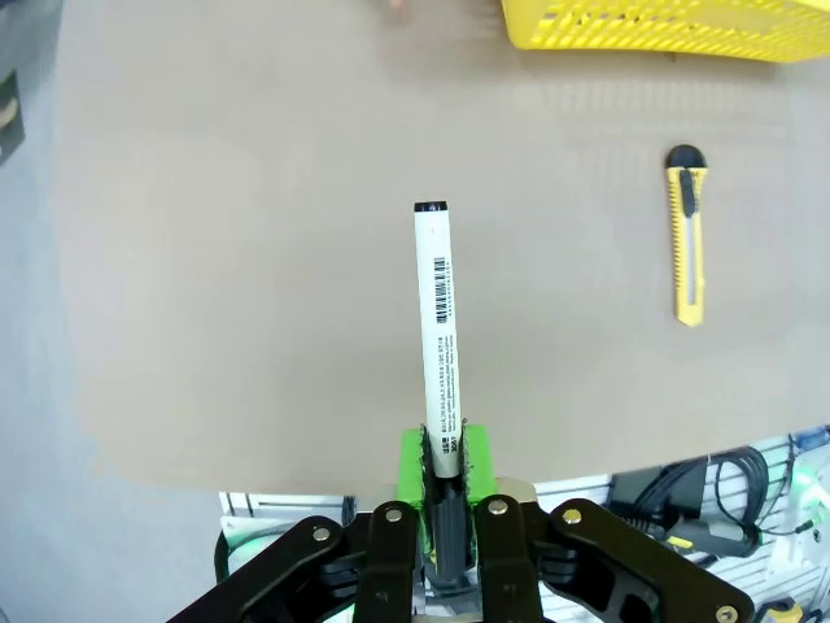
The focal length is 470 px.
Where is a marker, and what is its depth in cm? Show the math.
Location: (436, 292)
Edge pixels: (431, 203), (447, 476)
Apparent size = sqrt((447 - 431)^2 + (476 - 203)^2) = 273 px
Real size: about 8.1 cm
Depth = focal length * real size / apparent size = 470 * 8.1 / 273 = 13.9 cm
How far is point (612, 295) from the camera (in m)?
0.349
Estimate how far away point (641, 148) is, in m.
0.327
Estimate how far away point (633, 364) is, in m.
0.356
